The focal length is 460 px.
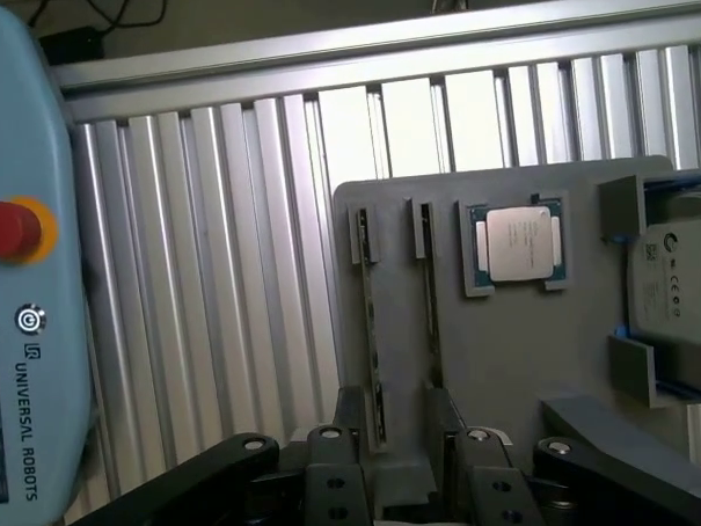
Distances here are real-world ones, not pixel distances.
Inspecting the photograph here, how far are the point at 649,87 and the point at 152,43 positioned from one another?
1.191m

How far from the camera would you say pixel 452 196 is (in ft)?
0.914

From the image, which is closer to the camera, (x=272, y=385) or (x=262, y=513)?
(x=262, y=513)

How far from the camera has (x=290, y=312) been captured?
290 millimetres

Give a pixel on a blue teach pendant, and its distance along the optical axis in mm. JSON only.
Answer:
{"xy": [19, 292], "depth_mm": 252}

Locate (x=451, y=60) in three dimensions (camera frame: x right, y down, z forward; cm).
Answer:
(6.3, -12.6, 28.6)

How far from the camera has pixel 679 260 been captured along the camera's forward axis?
0.225 meters

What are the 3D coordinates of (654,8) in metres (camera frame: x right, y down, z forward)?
(0.187, -0.157, 0.280)

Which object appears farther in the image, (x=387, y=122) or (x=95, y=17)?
(x=95, y=17)

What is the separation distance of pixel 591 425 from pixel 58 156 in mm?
321

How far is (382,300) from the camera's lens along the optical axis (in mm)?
281

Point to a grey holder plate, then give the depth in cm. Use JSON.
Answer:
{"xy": [506, 372], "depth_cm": 27.8}

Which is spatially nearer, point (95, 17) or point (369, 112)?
point (369, 112)

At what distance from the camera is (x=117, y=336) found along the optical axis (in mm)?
293

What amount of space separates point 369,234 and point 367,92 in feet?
0.320

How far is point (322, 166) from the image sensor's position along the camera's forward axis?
0.291m

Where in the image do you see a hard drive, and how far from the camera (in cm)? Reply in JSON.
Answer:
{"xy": [680, 280], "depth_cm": 22.5}

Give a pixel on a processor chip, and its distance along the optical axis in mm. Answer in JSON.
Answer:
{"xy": [519, 242], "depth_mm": 264}

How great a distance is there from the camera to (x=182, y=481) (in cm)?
8.7

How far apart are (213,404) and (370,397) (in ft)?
0.331

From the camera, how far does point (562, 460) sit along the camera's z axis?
9.6 centimetres
